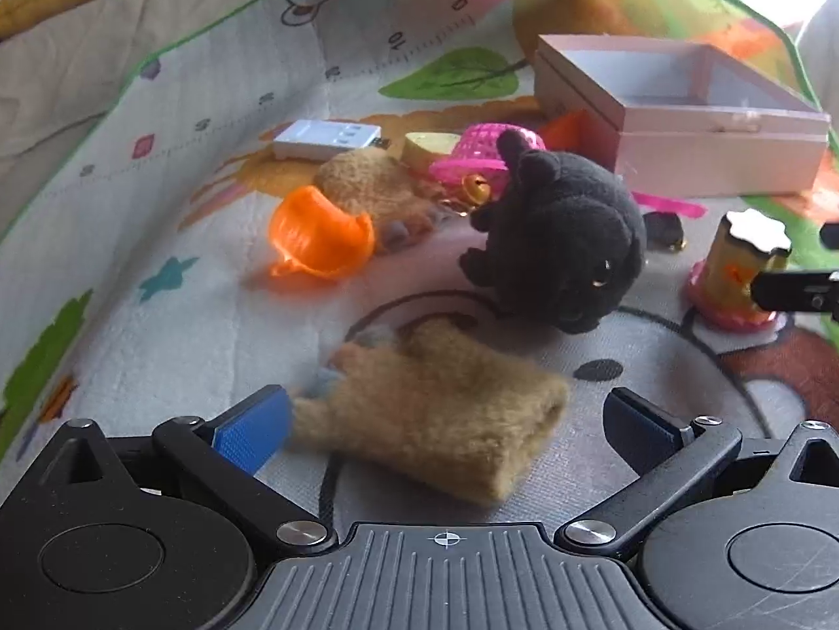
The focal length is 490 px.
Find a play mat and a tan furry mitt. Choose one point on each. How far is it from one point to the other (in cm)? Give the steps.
Play mat: pixel (196, 312), depth ~ 23.5 cm
Tan furry mitt: pixel (438, 423), depth ~ 15.4 cm
Difference across the image ~ 13.2 cm
Depth difference = 23.5 - 15.4 = 8.1 cm
Total distance = sqrt(difference across the image**2 + depth difference**2) = sqrt(13.2**2 + 8.1**2) = 15.5 cm
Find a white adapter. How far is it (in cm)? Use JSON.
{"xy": [326, 140], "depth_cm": 36.4}
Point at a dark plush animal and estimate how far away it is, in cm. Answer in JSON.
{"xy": [559, 246], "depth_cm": 17.9}
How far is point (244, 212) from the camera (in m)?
0.312
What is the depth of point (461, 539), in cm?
6.0
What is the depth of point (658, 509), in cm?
6.5
